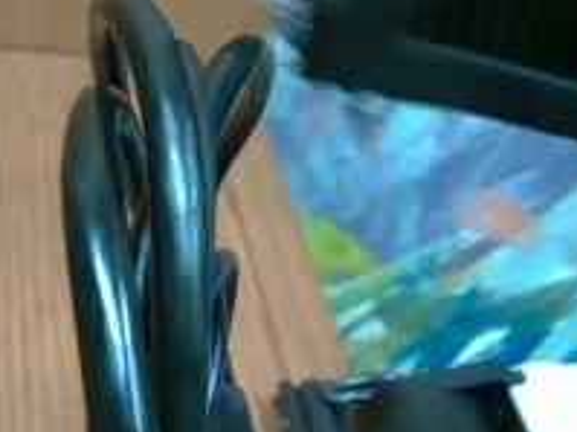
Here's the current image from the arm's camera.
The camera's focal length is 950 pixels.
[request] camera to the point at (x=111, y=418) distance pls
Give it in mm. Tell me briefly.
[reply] 80 millimetres.
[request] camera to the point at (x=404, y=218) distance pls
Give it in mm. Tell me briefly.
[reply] 1170 millimetres.
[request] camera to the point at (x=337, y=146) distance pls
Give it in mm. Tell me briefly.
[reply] 1086 millimetres.
